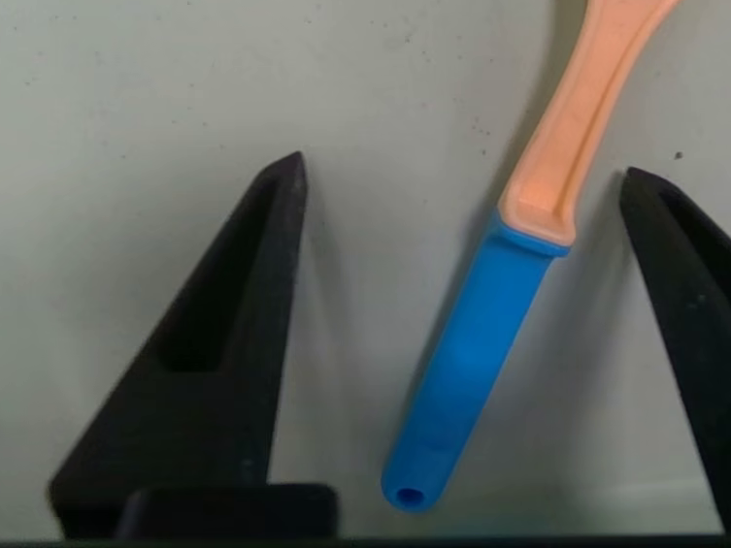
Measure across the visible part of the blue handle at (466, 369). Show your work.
Physical size ≈ 1.5 cm
Endpoints: (433, 352), (493, 383)
Size in pixels = √((493 − 433)² + (383 − 352)²) = 68 px
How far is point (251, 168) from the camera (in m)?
0.130
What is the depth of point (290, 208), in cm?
11.2
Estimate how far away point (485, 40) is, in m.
0.122
